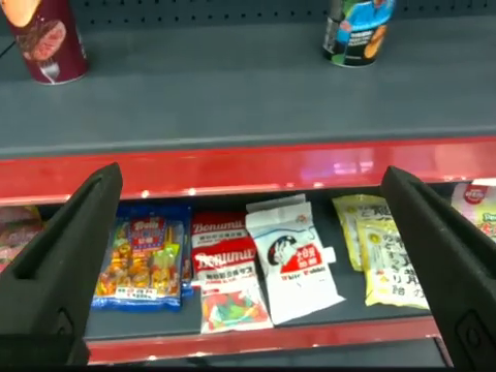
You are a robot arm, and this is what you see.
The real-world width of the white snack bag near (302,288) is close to 122 mm.
